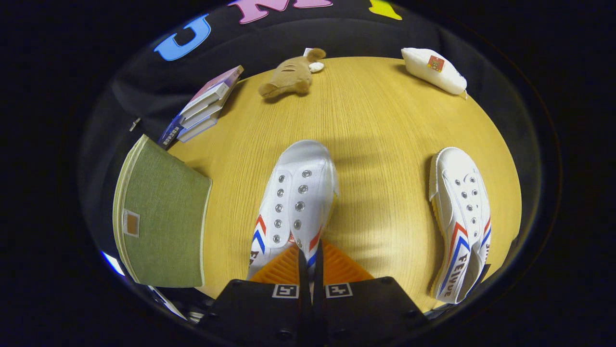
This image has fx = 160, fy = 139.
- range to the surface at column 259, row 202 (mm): 224
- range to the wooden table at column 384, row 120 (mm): 231
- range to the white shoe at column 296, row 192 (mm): 150
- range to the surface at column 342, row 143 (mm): 231
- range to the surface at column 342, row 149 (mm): 227
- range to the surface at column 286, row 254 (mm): 119
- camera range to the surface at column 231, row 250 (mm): 201
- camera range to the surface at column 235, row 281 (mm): 66
